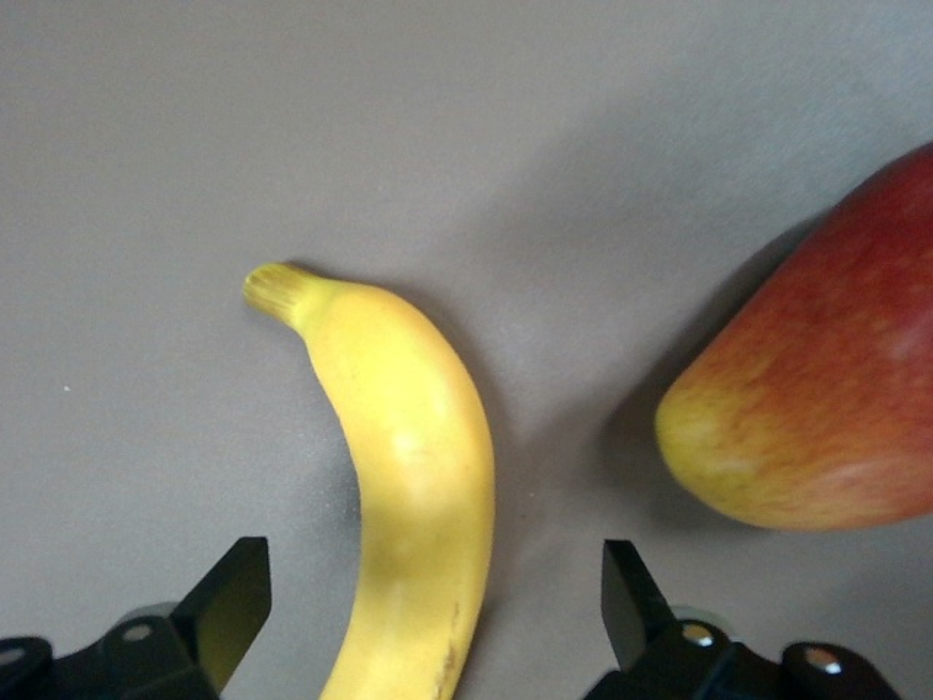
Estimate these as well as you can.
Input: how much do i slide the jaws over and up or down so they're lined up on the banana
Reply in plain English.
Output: Relative to where the gripper currently aims, the banana lies 0 in to the left and 2 in up.
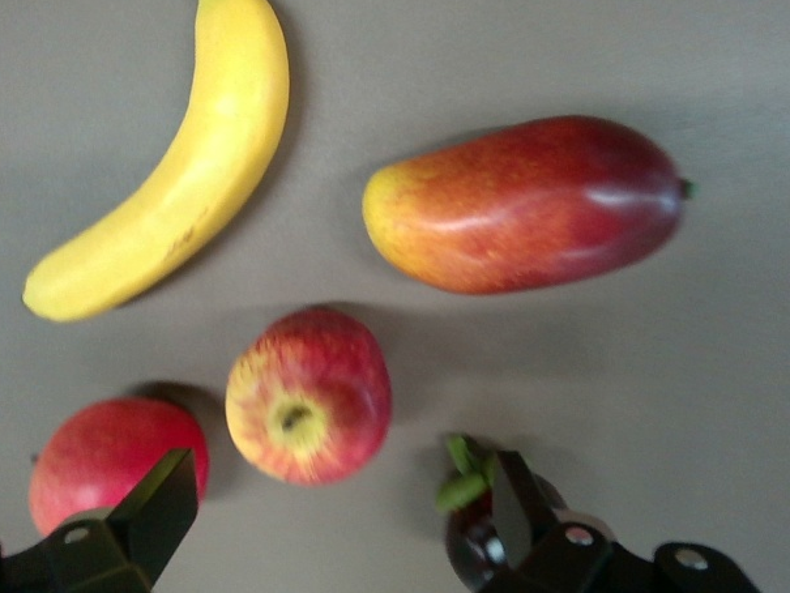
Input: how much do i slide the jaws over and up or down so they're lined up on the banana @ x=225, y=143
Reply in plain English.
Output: Relative to where the gripper currently aims, the banana lies 2 in to the left and 5 in up.
